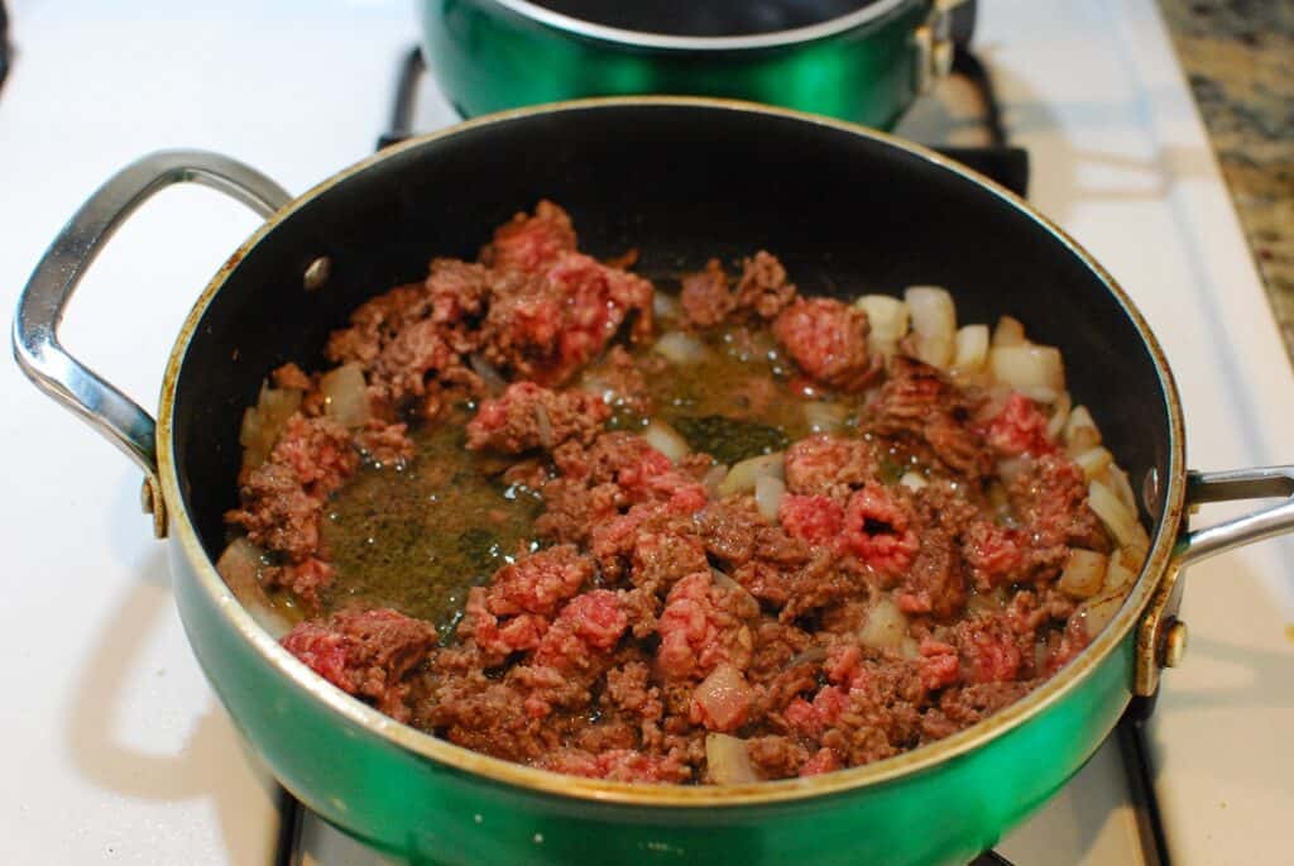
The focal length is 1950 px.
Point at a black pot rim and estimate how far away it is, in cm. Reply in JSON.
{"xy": [677, 795], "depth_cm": 47.2}
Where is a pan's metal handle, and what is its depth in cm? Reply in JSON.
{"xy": [70, 274], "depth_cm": 57.5}
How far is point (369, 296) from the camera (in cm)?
70.0
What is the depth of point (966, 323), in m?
0.713
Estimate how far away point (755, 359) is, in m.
0.716
